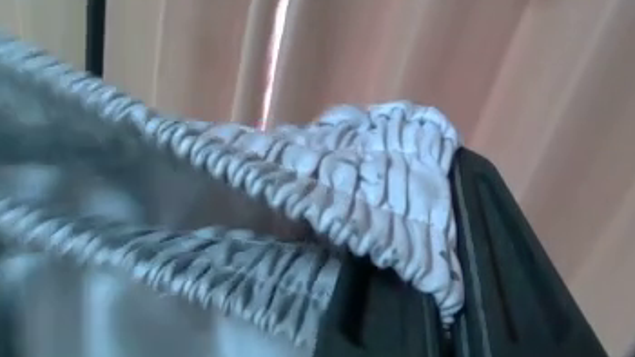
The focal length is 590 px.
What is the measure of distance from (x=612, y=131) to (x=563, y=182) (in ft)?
0.29

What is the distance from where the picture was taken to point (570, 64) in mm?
618

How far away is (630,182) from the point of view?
24.07 inches

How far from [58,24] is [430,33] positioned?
572 millimetres

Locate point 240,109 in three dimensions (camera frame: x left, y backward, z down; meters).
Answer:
(0.109, -0.879, -0.100)

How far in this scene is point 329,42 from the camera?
0.72m

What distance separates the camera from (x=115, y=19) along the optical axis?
35.73 inches

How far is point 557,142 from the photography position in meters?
0.66

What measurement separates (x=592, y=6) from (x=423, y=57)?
0.19 m

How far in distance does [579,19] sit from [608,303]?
1.178ft

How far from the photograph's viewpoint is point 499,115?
26.05 inches

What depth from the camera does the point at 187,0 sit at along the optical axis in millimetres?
781

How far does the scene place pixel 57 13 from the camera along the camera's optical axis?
0.91m

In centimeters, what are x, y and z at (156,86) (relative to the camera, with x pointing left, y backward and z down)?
(23.3, -90.3, -13.6)

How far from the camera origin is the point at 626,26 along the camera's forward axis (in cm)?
56.1

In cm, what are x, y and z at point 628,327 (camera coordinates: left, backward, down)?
(-39.7, -70.3, 19.1)
